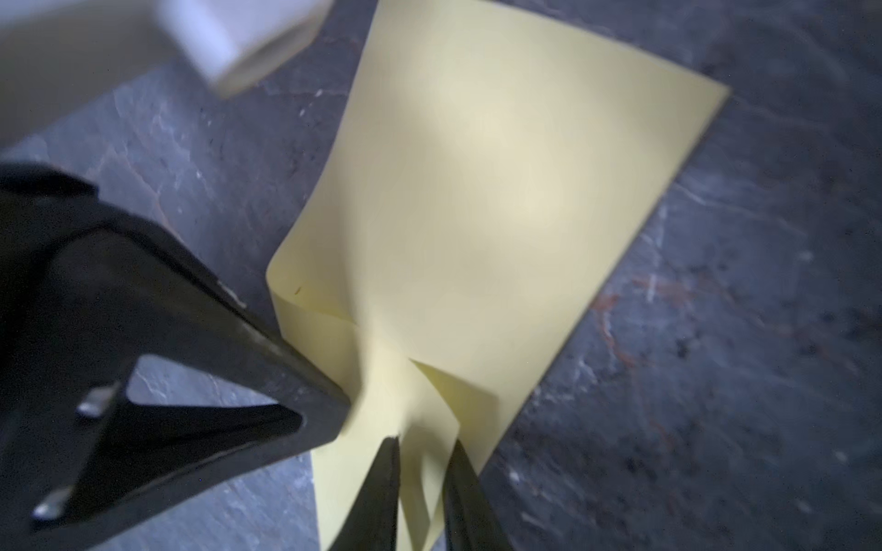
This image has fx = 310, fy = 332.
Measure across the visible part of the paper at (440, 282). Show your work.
Actual size ≈ 10.1 cm
Opposite edges: (296, 222), (567, 335)
Size in pixels = √((567 - 296)² + (335 - 222)²) = 294 px
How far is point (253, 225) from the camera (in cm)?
12.8
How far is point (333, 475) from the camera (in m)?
0.110
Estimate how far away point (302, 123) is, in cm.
12.0
